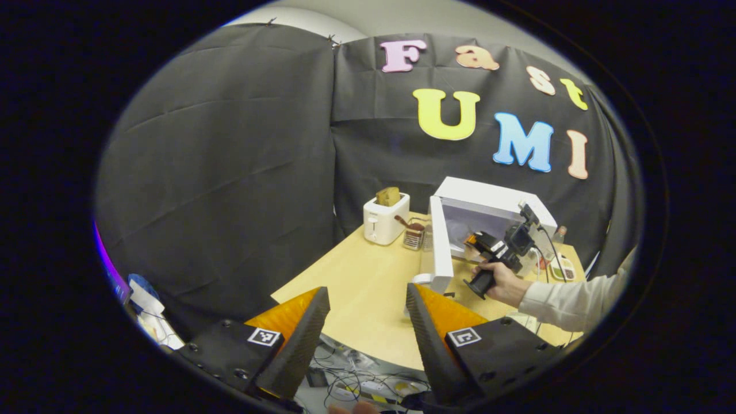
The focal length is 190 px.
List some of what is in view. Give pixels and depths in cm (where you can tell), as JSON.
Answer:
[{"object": "small tray", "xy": [561, 270]}, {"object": "white toaster", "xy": [386, 221], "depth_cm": 66.2}, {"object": "bottle", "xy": [559, 233]}, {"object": "wooden table", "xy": [356, 287], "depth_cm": 51.7}, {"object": "microwave", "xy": [489, 210], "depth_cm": 47.1}, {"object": "small wire basket", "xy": [414, 237]}]

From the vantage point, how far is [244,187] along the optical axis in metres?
0.650

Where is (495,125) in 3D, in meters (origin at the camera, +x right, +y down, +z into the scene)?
(0.658, -0.498, 0.674)

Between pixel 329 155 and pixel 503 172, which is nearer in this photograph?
pixel 503 172

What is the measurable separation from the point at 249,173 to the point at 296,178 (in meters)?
0.265

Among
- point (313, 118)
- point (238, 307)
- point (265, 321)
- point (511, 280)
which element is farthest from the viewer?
point (313, 118)

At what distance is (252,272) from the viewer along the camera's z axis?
72.4 cm

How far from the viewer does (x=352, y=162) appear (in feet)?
3.543

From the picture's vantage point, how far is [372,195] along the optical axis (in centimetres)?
112.8

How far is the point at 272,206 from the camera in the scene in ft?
2.592

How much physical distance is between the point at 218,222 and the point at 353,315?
0.650 m

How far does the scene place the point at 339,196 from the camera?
3.899ft

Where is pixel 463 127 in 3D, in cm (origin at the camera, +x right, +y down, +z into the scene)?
(49.3, -48.2, 75.7)

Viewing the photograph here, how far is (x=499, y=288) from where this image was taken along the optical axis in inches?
10.35

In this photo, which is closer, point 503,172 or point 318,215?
point 503,172

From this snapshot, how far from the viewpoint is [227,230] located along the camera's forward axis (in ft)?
1.993

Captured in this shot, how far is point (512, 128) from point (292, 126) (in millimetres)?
1133

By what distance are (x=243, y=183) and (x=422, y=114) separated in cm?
94.4
